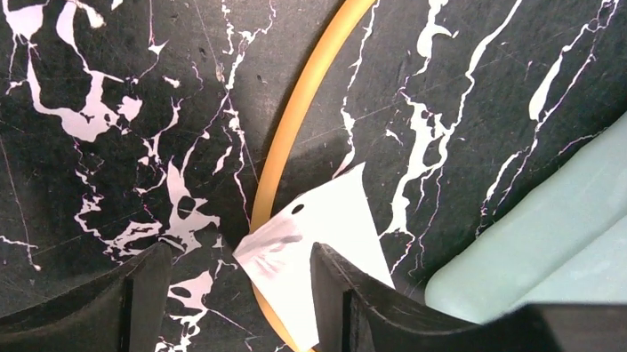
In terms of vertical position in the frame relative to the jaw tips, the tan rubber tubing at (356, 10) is further up.
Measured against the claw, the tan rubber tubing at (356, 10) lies right.
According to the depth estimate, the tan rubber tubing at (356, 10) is 0.120 metres from the camera.
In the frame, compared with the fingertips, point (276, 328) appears lower.
